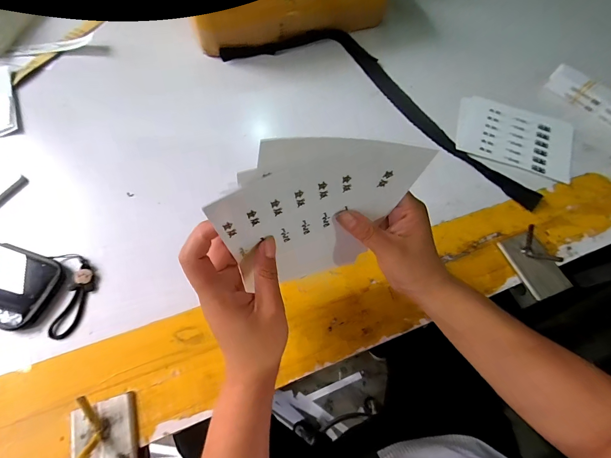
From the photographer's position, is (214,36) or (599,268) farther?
(599,268)

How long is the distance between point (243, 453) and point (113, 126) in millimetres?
486

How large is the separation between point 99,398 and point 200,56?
0.525m

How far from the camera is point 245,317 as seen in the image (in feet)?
0.788

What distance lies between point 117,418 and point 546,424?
0.397 m

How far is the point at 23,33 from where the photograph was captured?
539 millimetres

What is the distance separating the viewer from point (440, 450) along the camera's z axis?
0.383 metres

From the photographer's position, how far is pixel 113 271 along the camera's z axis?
0.381m

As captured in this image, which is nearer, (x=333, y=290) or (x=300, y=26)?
(x=333, y=290)

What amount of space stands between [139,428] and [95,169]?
1.112 feet

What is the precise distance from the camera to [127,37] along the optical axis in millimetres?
552

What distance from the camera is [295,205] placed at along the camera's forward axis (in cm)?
24.9

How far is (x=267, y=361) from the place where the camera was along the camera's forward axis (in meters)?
0.250

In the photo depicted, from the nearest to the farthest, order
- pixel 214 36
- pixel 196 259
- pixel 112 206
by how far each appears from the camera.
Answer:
pixel 196 259, pixel 112 206, pixel 214 36

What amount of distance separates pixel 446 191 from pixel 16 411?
550 millimetres

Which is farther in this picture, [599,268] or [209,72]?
[599,268]

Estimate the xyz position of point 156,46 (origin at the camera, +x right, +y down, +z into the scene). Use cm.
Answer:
(-25.9, -31.6, 55.5)

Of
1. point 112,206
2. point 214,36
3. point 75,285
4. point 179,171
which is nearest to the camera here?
point 75,285

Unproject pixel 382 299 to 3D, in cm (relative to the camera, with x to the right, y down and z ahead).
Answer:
(9.1, 8.4, 37.9)

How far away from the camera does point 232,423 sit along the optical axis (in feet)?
0.787

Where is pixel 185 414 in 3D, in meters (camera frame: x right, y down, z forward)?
(-0.121, 0.186, 0.320)

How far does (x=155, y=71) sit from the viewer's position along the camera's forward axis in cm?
54.3
